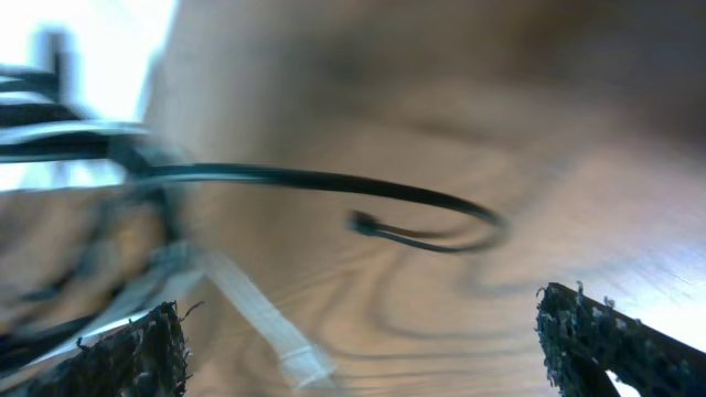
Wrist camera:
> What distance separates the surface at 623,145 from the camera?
169 millimetres.
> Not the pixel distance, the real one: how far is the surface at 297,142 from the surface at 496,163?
202 millimetres.
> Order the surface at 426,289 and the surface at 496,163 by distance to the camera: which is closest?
The surface at 496,163.
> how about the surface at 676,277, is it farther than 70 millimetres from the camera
Yep.
